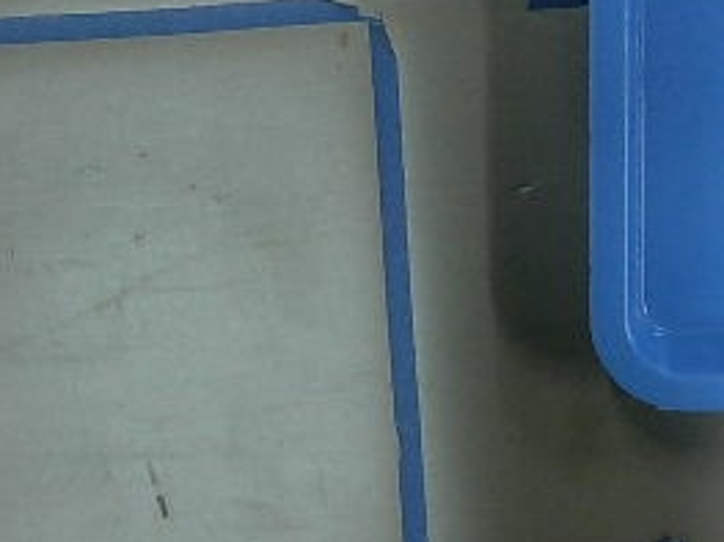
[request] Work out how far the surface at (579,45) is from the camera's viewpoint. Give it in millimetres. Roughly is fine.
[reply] around 482mm
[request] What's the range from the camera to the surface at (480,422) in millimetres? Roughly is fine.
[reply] around 515mm
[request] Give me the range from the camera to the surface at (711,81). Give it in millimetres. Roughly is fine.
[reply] around 481mm
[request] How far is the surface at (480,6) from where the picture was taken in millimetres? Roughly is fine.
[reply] around 481mm
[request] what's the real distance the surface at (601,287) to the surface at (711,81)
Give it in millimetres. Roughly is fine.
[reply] around 92mm
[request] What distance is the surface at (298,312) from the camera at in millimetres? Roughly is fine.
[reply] around 509mm
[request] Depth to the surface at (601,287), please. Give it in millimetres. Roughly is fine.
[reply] around 469mm
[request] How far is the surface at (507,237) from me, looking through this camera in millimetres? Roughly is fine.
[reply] around 499mm
